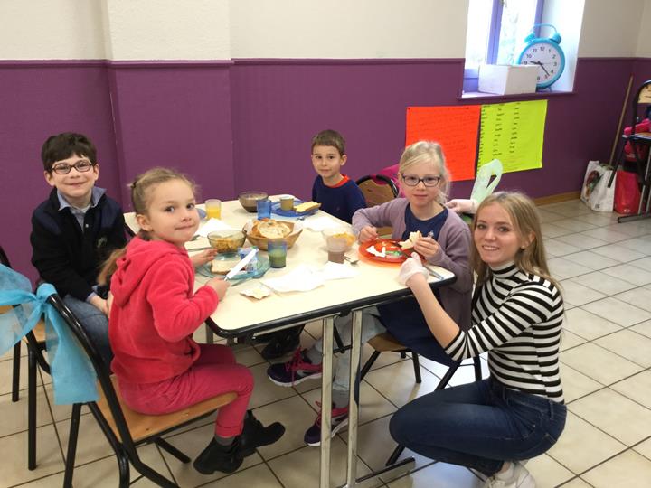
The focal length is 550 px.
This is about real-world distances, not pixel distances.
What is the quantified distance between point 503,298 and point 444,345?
9.2 inches

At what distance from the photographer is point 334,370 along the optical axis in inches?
81.7

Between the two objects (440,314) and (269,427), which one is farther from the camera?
(269,427)

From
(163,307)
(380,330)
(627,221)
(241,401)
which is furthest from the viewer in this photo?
(627,221)

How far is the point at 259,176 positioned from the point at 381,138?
38.8 inches

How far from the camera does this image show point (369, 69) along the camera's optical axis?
12.5 feet

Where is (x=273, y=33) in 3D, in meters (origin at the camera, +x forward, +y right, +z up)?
(3.38, -0.32, 1.29)

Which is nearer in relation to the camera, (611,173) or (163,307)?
(163,307)

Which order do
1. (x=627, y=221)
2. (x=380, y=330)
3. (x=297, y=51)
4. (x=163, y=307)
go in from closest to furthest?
(x=163, y=307) < (x=380, y=330) < (x=297, y=51) < (x=627, y=221)

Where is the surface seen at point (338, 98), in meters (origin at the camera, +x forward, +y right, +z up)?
(3.74, 0.09, 0.99)

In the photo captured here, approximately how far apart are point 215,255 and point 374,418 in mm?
939

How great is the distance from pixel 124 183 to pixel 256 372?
1.36 m

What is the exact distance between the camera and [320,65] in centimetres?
359

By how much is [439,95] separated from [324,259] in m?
2.74

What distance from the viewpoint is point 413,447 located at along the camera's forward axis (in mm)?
1648

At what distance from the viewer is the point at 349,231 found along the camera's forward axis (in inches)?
85.0

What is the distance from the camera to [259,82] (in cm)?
342

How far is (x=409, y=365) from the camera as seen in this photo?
2.57 meters

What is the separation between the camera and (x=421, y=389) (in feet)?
7.85

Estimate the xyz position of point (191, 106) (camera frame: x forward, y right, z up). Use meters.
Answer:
(3.05, -0.74, 0.76)

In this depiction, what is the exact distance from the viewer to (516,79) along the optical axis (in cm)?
451

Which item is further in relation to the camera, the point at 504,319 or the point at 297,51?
the point at 297,51

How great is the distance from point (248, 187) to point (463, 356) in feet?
7.64
